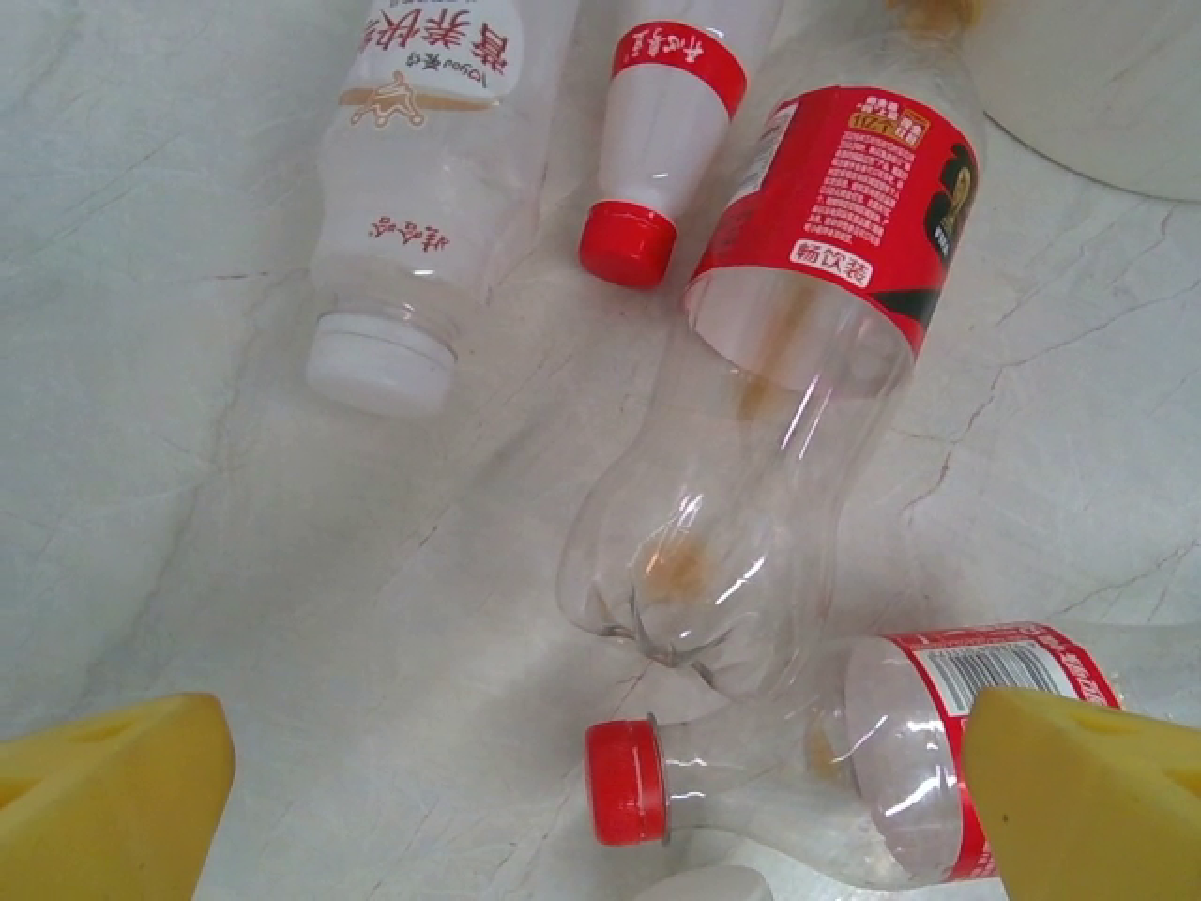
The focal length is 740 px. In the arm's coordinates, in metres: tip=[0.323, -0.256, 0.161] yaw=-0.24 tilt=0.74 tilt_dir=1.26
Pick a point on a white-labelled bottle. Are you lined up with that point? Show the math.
White-labelled bottle: at (436, 141)
Going straight down, the gripper lands at: (565, 696)
Gap right in the picture: about -0.038 m
Gap up in the picture: about 0.145 m
Picture right, in the arm's axes = (cos(yaw), sin(yaw)) = (cos(-0.24), sin(-0.24)) = (0.971, -0.238)
Picture up, in the arm's axes = (-sin(yaw), cos(yaw)) = (0.238, 0.971)
Move = gap right * picture right + gap up * picture up = -0.038 * (0.971, -0.238) + 0.145 * (0.238, 0.971) = (-0.002, 0.150) m
Target = tip + move = (0.323, -0.256) + (-0.002, 0.150) = (0.321, -0.106) m
Distance to move = sqrt((-0.002)^2 + 0.150^2) = 0.150 m
Lined up (within 0.02 m)? 0.150 >= 0.02, so no
